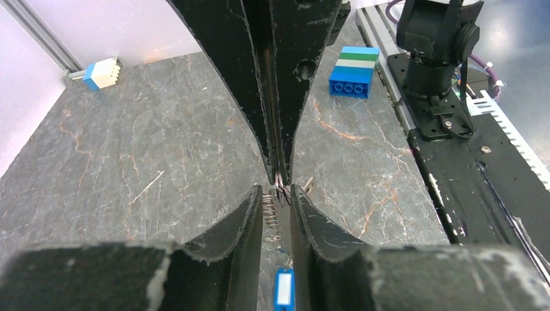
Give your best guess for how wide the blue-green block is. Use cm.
6.4

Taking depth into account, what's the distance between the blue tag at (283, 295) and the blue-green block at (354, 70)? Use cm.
35.0

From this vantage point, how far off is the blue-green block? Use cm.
45.6

